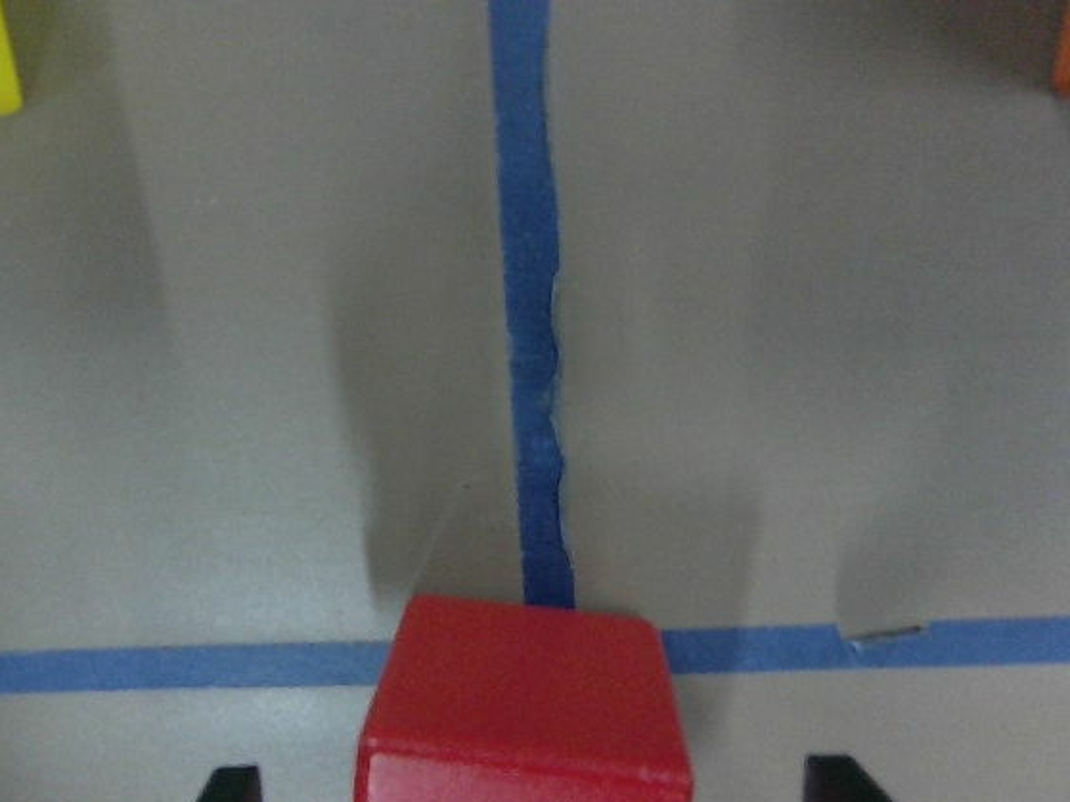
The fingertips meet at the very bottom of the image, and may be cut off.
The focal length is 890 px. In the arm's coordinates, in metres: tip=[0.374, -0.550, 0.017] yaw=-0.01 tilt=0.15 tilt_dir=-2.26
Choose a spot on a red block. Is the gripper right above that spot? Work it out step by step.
Red block: pixel (527, 766)
Spot straight below the gripper: (527, 781)
Error right in the picture ≈ 0.001 m
Error up in the picture ≈ 0.020 m
Picture right, in the arm's axes = (cos(yaw), sin(yaw)) = (cos(-0.01), sin(-0.01)) = (1.000, -0.010)
Picture up, in the arm's axes = (-sin(yaw), cos(yaw)) = (0.010, 1.000)
Move = error right × picture right + error up × picture up = 0.001 × (1.000, -0.010) + 0.020 × (0.010, 1.000) = (0.001, 0.020) m
Goal = tip + move = (0.374, -0.550) + (0.001, 0.020) = (0.375, -0.530) m
Length of the move = √(0.001² + 0.020²) = 0.02002 m
Lined up (within 0.02 m)? 0.02002 ≥ 0.02, so no
